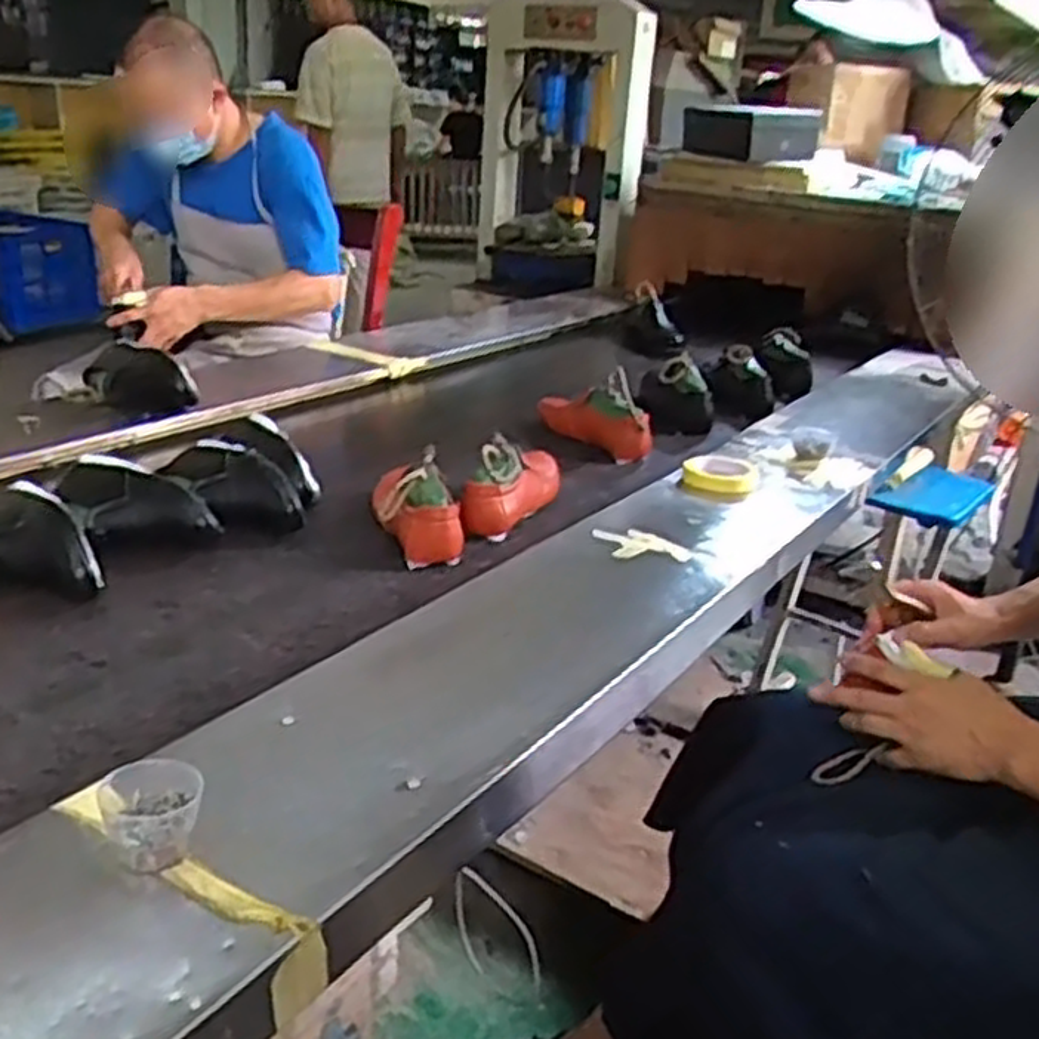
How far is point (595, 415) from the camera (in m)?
1.577
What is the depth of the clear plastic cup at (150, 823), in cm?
67.1
